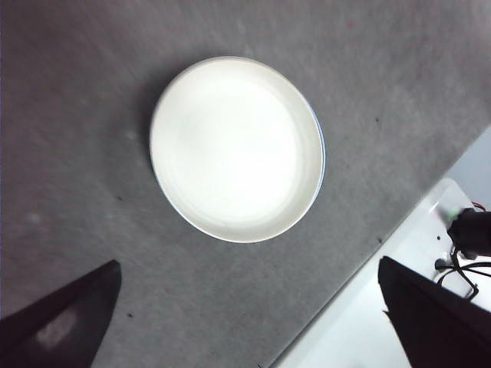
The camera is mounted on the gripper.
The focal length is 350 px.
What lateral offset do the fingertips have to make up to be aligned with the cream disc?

0.017 meters to the left

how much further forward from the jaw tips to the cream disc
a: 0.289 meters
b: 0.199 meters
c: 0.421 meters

a

